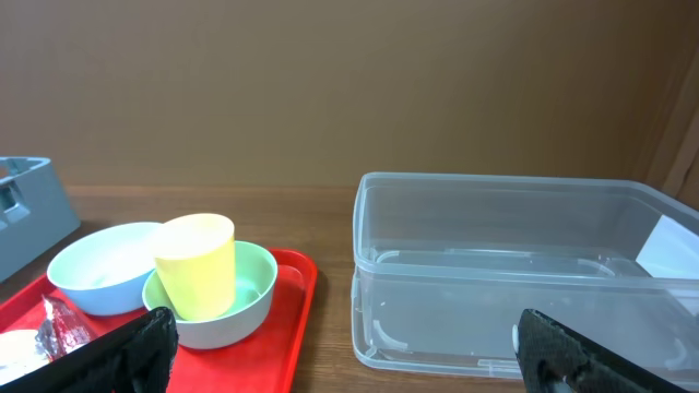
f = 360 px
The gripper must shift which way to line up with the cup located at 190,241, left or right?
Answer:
Left.
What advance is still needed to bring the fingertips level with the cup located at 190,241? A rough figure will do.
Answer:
19 centimeters.
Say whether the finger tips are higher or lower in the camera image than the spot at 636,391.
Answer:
Higher.
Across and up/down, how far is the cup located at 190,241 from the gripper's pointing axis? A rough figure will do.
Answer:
14 centimeters to the left; 9 centimeters down.
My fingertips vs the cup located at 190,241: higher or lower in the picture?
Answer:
Lower.
